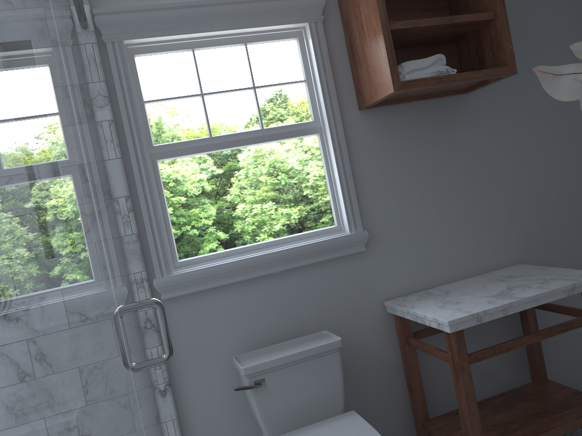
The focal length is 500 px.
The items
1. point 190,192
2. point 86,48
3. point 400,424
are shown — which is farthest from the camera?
point 190,192

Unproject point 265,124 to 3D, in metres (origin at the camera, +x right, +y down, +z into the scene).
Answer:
(-0.76, -2.80, 15.09)

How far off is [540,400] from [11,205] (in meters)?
2.50

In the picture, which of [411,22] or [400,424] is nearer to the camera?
[411,22]

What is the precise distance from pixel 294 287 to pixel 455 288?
0.79 metres

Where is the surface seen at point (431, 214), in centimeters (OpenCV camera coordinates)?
(72, -2, 258)

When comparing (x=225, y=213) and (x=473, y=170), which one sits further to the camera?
(x=225, y=213)

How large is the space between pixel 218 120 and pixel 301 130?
1303 cm

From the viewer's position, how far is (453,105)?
2626mm

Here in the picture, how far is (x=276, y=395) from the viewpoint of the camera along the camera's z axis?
6.74ft

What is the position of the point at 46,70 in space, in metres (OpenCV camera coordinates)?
(-0.75, -0.46, 1.56)

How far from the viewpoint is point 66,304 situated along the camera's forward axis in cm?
151

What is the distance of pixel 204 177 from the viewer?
1465cm

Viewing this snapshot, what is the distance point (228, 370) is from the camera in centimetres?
226

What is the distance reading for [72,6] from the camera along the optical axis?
1.74m

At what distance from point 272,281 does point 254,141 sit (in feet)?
2.17

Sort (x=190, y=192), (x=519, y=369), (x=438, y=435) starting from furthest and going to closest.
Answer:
(x=190, y=192)
(x=519, y=369)
(x=438, y=435)

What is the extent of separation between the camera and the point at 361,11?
2247 mm

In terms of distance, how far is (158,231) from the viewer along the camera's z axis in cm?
216

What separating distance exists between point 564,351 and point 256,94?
2186mm

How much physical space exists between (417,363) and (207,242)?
484 inches

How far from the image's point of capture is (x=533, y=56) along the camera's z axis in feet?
9.12
